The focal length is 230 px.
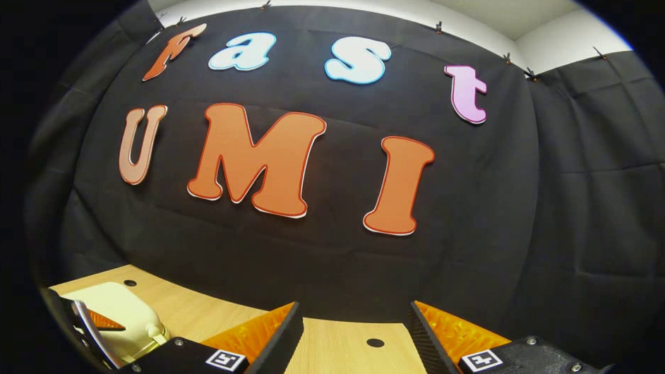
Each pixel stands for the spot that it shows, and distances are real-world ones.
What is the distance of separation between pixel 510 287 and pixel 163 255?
1.270 metres

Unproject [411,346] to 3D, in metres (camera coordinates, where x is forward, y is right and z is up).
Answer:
(0.461, 0.215, -0.515)

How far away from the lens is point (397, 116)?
2.007 ft

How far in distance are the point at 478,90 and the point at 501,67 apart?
30.4 centimetres

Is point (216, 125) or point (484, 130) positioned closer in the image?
point (216, 125)

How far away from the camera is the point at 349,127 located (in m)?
0.595

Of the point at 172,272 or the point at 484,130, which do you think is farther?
the point at 484,130

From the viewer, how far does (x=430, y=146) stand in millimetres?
617

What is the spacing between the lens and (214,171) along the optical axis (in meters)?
0.553

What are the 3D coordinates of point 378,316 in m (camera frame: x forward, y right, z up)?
(0.590, 0.138, -0.459)

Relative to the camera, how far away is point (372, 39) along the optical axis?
62.6 cm

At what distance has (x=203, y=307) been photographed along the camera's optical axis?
506 millimetres

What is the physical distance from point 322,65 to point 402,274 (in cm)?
76.0

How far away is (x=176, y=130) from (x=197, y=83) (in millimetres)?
191

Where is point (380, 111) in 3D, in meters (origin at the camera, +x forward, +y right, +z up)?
(0.608, 0.134, 0.248)

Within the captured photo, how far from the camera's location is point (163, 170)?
54.4 cm

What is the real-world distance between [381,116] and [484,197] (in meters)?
0.448

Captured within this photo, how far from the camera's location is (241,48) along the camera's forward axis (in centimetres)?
60.0

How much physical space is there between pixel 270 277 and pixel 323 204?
278 millimetres

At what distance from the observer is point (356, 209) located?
1.916 ft

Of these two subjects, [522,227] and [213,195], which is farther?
[522,227]
